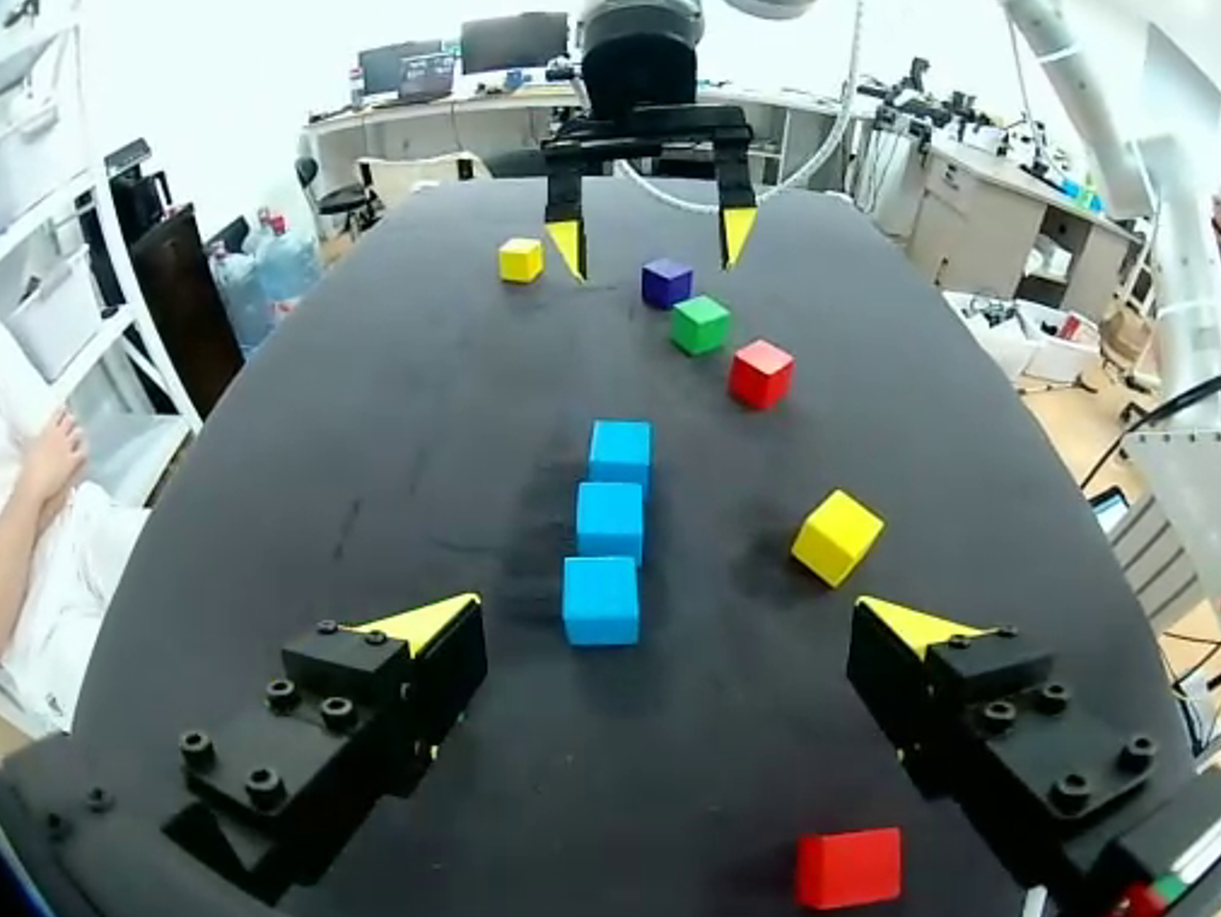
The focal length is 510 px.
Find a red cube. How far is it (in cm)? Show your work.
Pixel: (763, 370)
Edges: (752, 407), (768, 344)
Size in the image = √((768 − 752)² + (407 − 344)²) = 65 px
Real size ≈ 4.3 cm
Depth = focal length × real size / size in the image = 510 × 4.3 / 65 = 33.7 cm
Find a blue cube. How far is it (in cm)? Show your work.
Pixel: (602, 614)
Edges: (563, 602), (638, 602)
Size in the image = 638 − 563 = 75 px
Real size ≈ 3.1 cm
Depth = focal length × real size / size in the image = 510 × 3.1 / 75 = 21.1 cm
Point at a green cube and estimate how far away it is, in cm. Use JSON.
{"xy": [703, 322], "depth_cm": 35.8}
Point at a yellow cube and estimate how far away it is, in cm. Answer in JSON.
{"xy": [838, 534], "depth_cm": 22.7}
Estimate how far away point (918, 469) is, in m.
0.304
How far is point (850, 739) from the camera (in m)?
0.180
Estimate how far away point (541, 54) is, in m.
2.245
